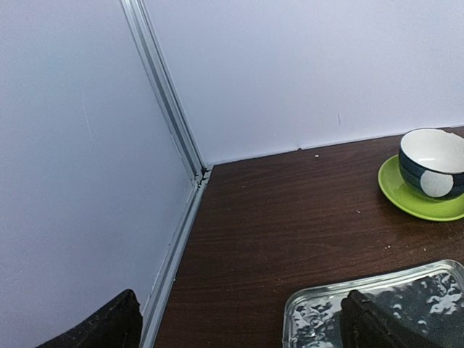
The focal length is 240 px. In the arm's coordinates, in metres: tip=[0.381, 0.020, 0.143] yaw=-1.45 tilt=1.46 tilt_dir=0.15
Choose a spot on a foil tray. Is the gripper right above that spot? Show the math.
Foil tray: pixel (423, 295)
Going straight down, the gripper lands: below the picture
Offset right in the picture ≈ 0.143 m
Offset up in the picture ≈ 0.036 m
Picture right, in the arm's axes = (cos(yaw), sin(yaw)) = (cos(-1.45), sin(-1.45)) = (0.121, -0.993)
Picture up, in the arm's axes = (-sin(yaw), cos(yaw)) = (0.993, 0.121)
Move = offset right * picture right + offset up * picture up = 0.143 * (0.121, -0.993) + 0.036 * (0.993, 0.121) = (0.053, -0.138) m
New position = tip + move = (0.381, 0.020) + (0.053, -0.138) = (0.434, -0.118) m
Length of the move = sqrt(0.053^2 + (-0.138)^2) = 0.148 m
Lined up (within 0.02 m)? 0.148 >= 0.02, so no
